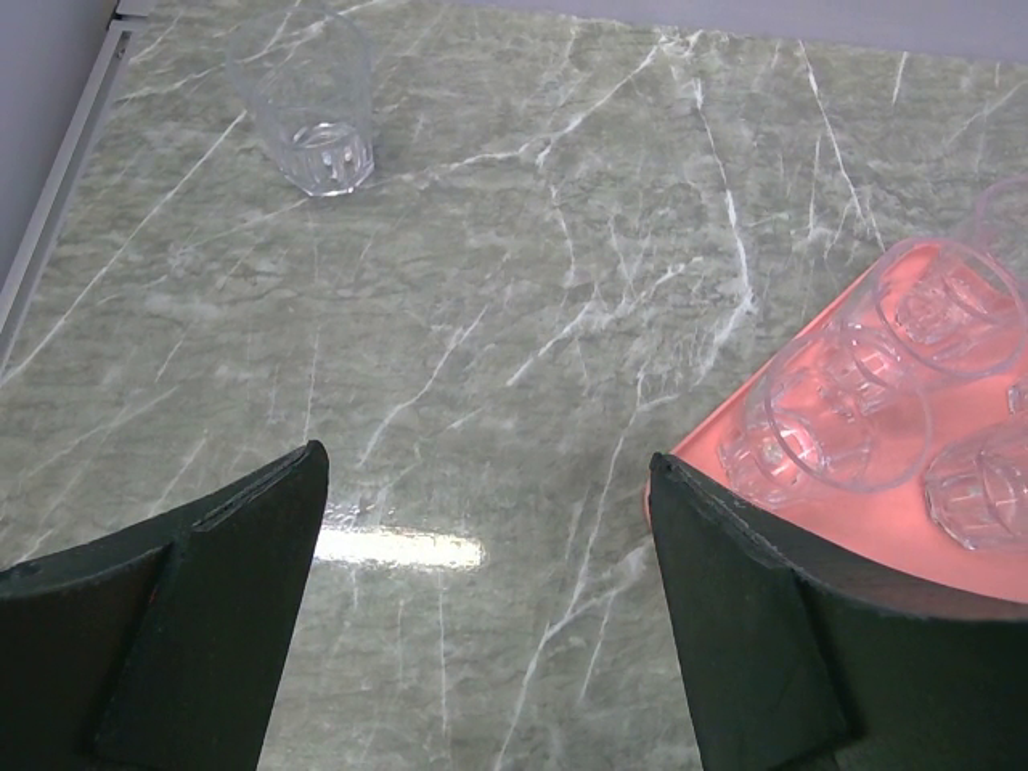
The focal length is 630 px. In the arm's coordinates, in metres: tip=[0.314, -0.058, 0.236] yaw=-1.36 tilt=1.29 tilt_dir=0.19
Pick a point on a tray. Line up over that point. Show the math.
Tray: at (892, 521)
Spot straight below the gripper: (470, 579)
Error right in the picture ≈ 0.254 m
Error up in the picture ≈ 0.039 m
Picture right, in the arm's axes = (cos(yaw), sin(yaw)) = (cos(-1.36), sin(-1.36)) = (0.209, -0.978)
Picture up, in the arm's axes = (-sin(yaw), cos(yaw)) = (0.978, 0.209)
Move = error right × picture right + error up × picture up = 0.254 × (0.209, -0.978) + 0.039 × (0.978, 0.209) = (0.091, -0.240) m
Goal = tip + move = (0.314, -0.058) + (0.091, -0.240) = (0.405, -0.298) m
Distance to move = √(0.091² + (-0.240)²) = 0.257 m
Lined up to begin with (within 0.02 m)? 0.257 ≥ 0.02, so no
